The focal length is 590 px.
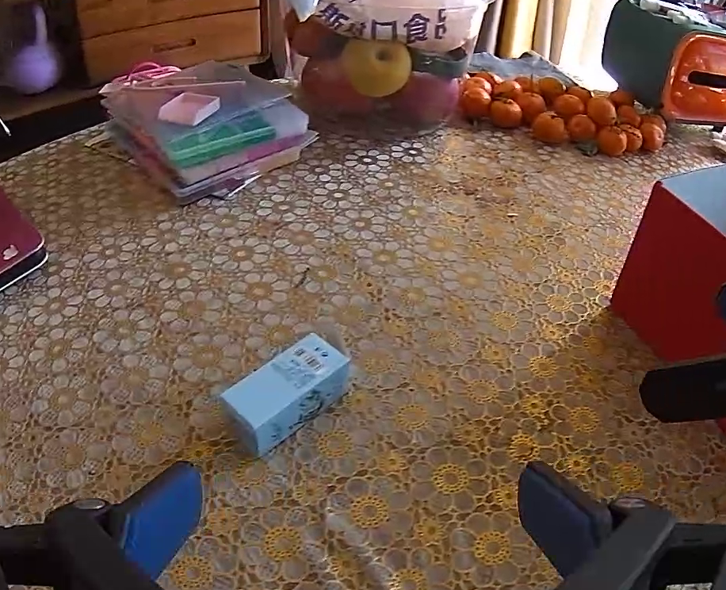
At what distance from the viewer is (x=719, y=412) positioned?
0.495ft

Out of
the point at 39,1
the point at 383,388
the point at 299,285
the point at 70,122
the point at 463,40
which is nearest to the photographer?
the point at 383,388

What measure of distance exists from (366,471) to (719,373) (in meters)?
0.20

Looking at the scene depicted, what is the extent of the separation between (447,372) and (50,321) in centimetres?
27.8

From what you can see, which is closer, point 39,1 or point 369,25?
point 369,25

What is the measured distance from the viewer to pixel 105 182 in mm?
516

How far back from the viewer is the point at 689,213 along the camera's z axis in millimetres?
329

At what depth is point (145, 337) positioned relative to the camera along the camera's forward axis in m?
0.38

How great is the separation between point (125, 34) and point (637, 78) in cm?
129.4

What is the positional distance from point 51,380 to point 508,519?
0.29 metres

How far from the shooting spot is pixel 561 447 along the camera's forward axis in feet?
1.07

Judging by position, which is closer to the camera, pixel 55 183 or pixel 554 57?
pixel 55 183

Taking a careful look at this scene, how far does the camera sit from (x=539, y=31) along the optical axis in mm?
1570

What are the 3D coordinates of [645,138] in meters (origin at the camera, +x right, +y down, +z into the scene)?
(0.322, -0.182, 0.609)

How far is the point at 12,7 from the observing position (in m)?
1.33

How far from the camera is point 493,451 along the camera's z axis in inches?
12.74

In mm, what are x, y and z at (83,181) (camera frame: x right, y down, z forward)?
(-266, -111, 517)

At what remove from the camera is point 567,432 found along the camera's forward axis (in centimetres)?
33.4

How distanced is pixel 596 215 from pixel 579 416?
0.772ft

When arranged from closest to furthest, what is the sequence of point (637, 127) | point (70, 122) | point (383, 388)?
point (383, 388) < point (637, 127) < point (70, 122)

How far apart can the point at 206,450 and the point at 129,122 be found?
347 mm

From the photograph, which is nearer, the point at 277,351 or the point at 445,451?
the point at 445,451

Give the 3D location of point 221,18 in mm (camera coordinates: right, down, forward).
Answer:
(-388, -769, 1488)
